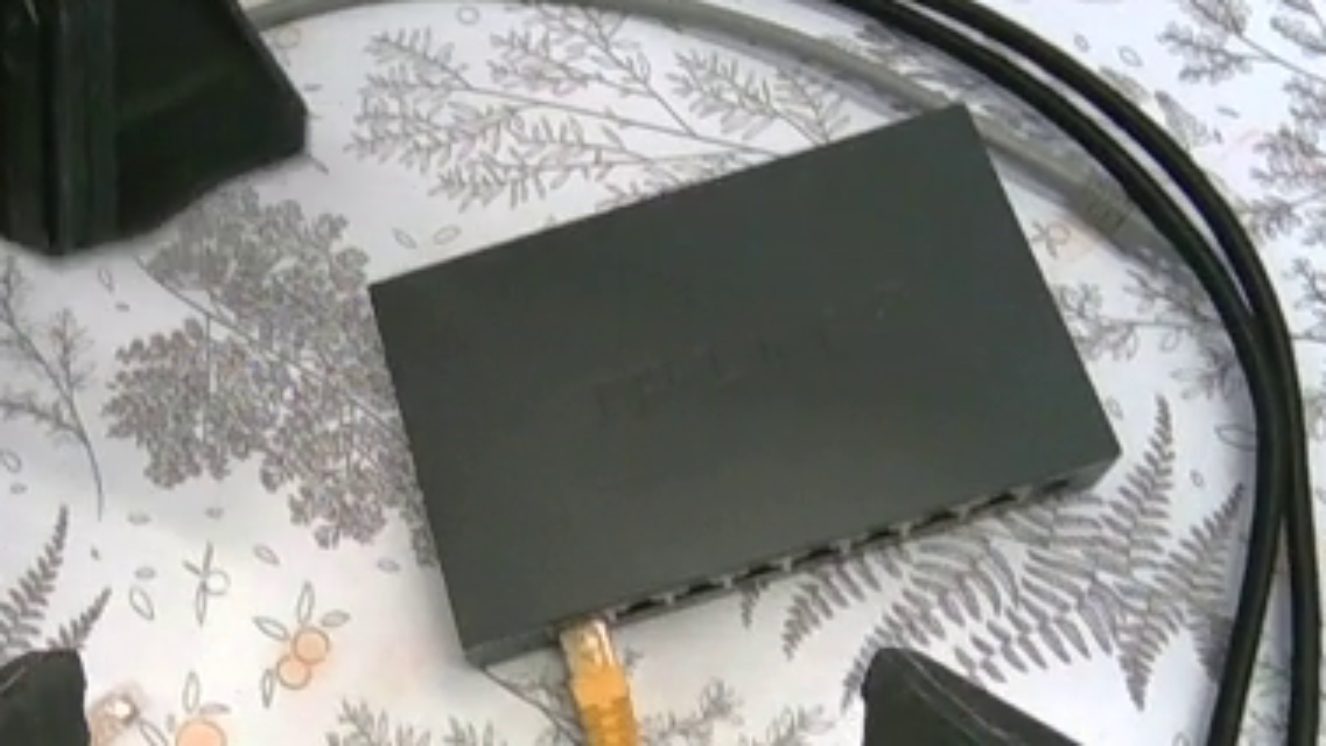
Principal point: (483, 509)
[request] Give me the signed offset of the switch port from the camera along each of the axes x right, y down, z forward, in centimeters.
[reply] 2.2, 2.6, 32.4
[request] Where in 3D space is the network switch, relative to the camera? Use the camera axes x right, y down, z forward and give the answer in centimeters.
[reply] 6.3, -3.3, 33.2
